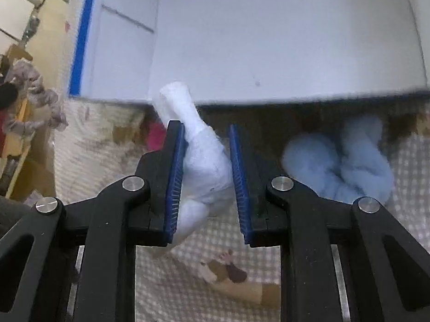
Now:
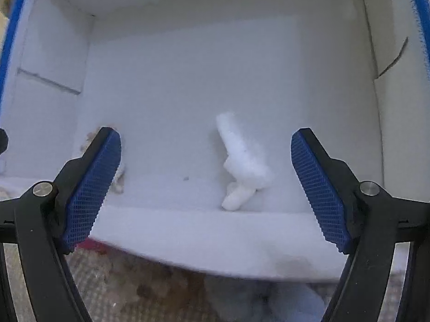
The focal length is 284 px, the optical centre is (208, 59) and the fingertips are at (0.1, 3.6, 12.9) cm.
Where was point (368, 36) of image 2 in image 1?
out of view
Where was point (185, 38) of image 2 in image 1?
out of view
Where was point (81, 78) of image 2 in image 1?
[154, 19]
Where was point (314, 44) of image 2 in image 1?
out of view
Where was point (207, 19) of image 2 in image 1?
out of view
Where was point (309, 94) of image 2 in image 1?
[351, 6]
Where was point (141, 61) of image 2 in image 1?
out of view
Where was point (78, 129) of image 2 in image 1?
[154, 61]
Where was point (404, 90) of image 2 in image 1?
out of view
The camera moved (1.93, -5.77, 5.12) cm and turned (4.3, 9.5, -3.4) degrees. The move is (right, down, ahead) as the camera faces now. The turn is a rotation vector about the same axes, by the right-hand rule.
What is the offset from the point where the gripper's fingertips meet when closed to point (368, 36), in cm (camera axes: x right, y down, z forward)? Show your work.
Same point in image 1: out of view, so can't triangulate
Depth by eye ≈ 21.6 cm
Right of the camera ≈ 13.8 cm
Down from the camera ≈ -2.0 cm
From the fingertips = (right, down, depth) − fingertips = (13.8, -2.0, 21.6) − (0.1, 3.6, 12.9) = (13.7, -5.6, 8.7) cm
Would closing now pinch that exact spot? no
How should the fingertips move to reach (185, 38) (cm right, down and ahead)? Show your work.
Same point in image 1: out of view, so can't triangulate
Depth by eye ≈ 28.8 cm
Right of the camera = (x − centre x) × depth ÷ focal length = (185 − 208) × 28.8 ÷ 284 = -2.3 cm
Down from the camera = (y − centre y) × depth ÷ focal length = (38 − 59) × 28.8 ÷ 284 = -2.1 cm
From the fingertips = (right, down, depth) − fingertips = (-2.3, -2.1, 28.8) − (0.1, 3.6, 12.9) = (-2.4, -5.7, 15.9) cm
Would closing now pinch that exact spot? no
